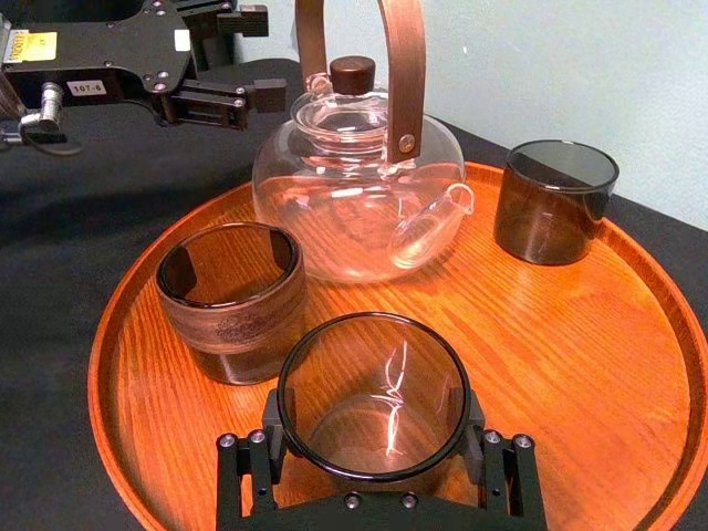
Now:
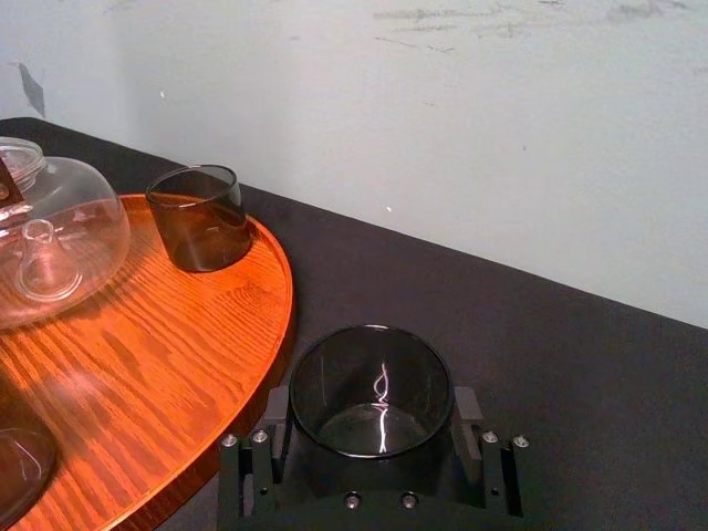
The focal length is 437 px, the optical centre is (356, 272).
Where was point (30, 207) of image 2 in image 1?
[413, 164]
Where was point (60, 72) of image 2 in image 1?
[342, 18]
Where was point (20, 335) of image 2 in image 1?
[358, 293]
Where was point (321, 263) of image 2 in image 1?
[685, 284]
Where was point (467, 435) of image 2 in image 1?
on the gripper
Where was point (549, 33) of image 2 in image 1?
out of view
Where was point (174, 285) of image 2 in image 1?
[510, 273]
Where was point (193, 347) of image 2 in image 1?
[563, 359]
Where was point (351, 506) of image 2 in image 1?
on the gripper
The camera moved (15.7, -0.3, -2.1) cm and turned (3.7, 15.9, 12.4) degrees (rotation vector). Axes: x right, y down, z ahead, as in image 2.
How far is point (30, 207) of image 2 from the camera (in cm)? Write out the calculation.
In image 1: (413, 164)
Lens distortion: small
With the camera's turn undone = (413, 164) rotated by (-3.7, -15.9, -12.4) degrees = (270, 196)
Parallax in x = 270 − 30 = 240 px
Pixels from centre = 270 − 356 = -86 px
Depth = (focal length × move right − pixels from centre × move ahead) ÷ parallax = (437 × 15.7 − (-86) × (-2.1)) ÷ 240 = (6860.9 − 180.6) ÷ 240 = 6680.3 ÷ 240 = 27.8 cm
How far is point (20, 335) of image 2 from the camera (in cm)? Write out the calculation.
In image 1: (358, 293)
Lens distortion: small
With the camera's turn undone = (358, 293) rotated by (-3.7, -15.9, -12.4) degrees = (242, 335)
Parallax in x = 242 − 20 = 222 px
Pixels from centre = 242 − 356 = -114 px
Depth = (focal length × move right − pixels from centre × move ahead) ÷ parallax = (437 × 15.7 − (-114) × (-2.1)) ÷ 222 = (6860.9 − 239.4) ÷ 222 = 6621.5 ÷ 222 = 29.8 cm
